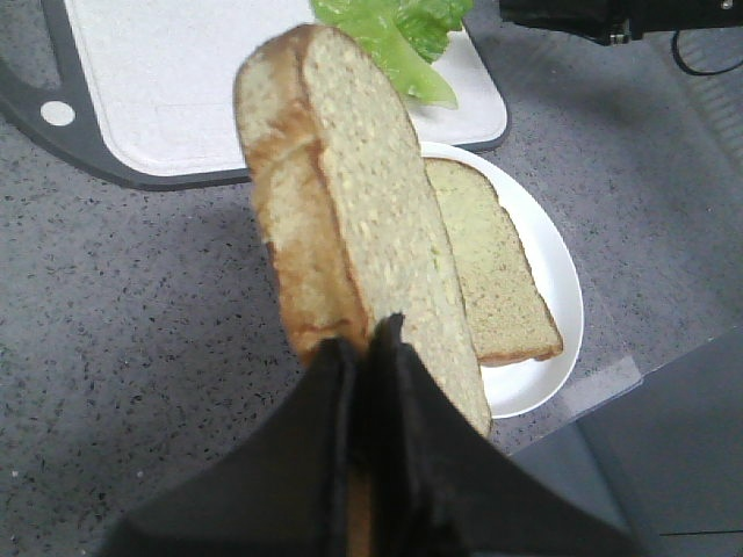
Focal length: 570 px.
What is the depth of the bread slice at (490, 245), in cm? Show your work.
Actual size ≈ 13.4 cm
Edges: (468, 166), (523, 359)
Apparent size = sqrt((523 - 468)^2 + (359 - 166)^2) = 201 px
Depth = focal length * actual size / apparent size = 570 * 13.4 / 201 = 38.0 cm
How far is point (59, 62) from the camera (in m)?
0.314
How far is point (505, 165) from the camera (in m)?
0.443
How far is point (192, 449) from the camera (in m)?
0.263
